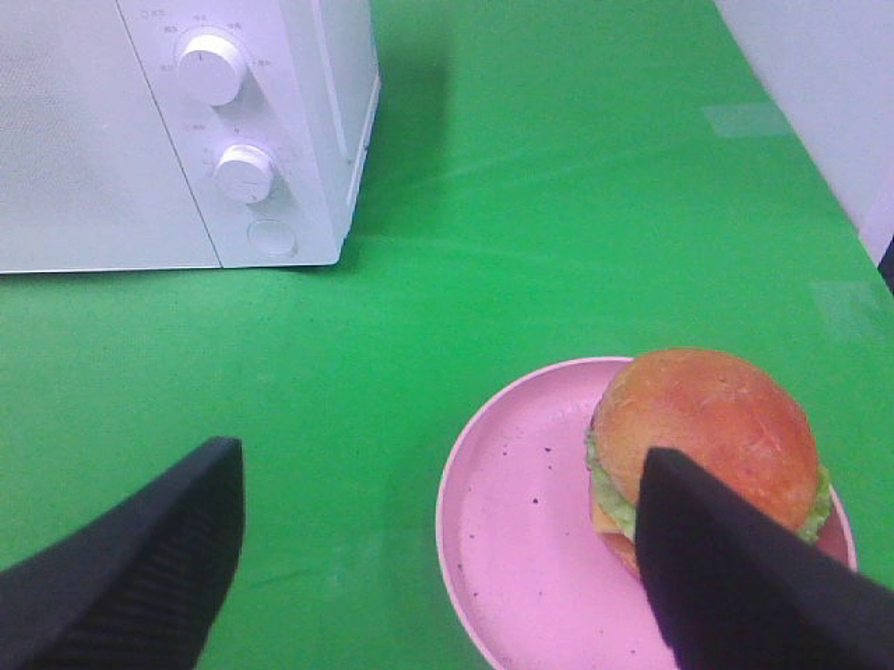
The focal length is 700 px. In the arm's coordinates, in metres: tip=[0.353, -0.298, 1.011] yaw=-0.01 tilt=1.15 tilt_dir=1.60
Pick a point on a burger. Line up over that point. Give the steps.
Burger: pixel (706, 404)
Going straight down, the gripper lands: below the picture
Offset right in the picture ≈ 0.109 m
Offset up in the picture ≈ 0.129 m
Picture right, in the arm's axes = (cos(yaw), sin(yaw)) = (cos(-0.01), sin(-0.01)) = (1.000, -0.010)
Picture up, in the arm's axes = (-sin(yaw), cos(yaw)) = (0.010, 1.000)
Move = offset right × picture right + offset up × picture up = 0.109 × (1.000, -0.010) + 0.129 × (0.010, 1.000) = (0.110, 0.128) m
Goal = tip + move = (0.353, -0.298) + (0.110, 0.128) = (0.463, -0.170) m
Distance to move = √(0.110² + 0.128²) = 0.169 m
Lined up before the move (within 0.02 m)? 0.169 ≥ 0.02, so no
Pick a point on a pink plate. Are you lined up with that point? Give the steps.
Pink plate: pixel (545, 599)
Going straight down, the gripper lands: below the picture
Offset right in the picture ≈ 0.035 m
Offset up in the picture ≈ 0.088 m
Picture right, in the arm's axes = (cos(yaw), sin(yaw)) = (cos(-0.01), sin(-0.01)) = (1.000, -0.010)
Picture up, in the arm's axes = (-sin(yaw), cos(yaw)) = (0.010, 1.000)
Move = offset right × picture right + offset up × picture up = 0.035 × (1.000, -0.010) + 0.088 × (0.010, 1.000) = (0.036, 0.088) m
Goal = tip + move = (0.353, -0.298) + (0.036, 0.088) = (0.389, -0.210) m
Distance to move = √(0.036² + 0.088²) = 0.095 m
Lined up (within 0.02 m)? 0.095 ≥ 0.02, so no
